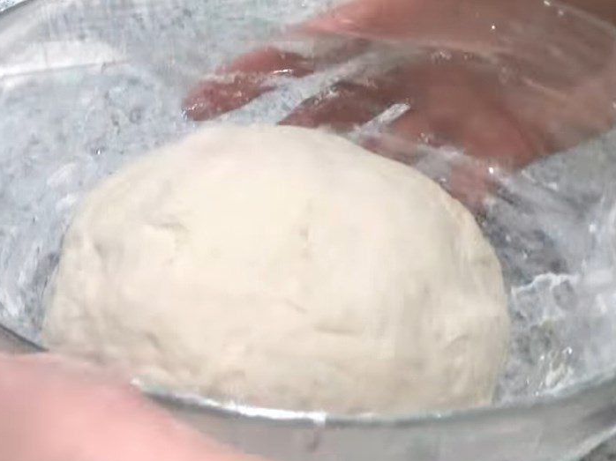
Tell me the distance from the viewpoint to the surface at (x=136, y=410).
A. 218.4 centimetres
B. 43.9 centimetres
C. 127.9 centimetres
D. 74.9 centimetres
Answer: B
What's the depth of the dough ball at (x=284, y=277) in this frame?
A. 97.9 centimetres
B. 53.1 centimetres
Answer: B
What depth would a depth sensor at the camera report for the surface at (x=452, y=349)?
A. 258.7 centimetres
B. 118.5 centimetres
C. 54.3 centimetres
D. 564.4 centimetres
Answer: C
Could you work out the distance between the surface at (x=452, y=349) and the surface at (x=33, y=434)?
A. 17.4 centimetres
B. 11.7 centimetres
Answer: A
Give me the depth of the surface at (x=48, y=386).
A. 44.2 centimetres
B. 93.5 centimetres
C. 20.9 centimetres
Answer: A
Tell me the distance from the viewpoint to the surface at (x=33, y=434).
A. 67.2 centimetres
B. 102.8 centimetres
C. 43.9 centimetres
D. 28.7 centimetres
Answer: C
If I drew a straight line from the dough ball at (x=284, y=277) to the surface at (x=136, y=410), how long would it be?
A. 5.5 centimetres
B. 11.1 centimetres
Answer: B
